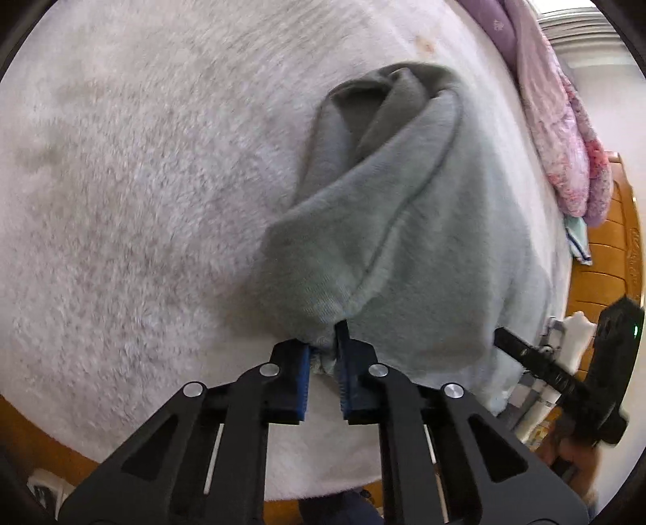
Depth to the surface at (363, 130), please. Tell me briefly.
The depth is 13.3 centimeters.

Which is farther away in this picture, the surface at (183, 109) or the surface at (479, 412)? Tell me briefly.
The farther one is the surface at (183, 109).

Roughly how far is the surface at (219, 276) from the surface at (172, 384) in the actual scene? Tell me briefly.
6.1 centimeters

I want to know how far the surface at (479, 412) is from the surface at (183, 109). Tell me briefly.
Roughly 17.1 centimeters.

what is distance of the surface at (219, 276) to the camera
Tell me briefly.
Maybe 10.5 centimeters.

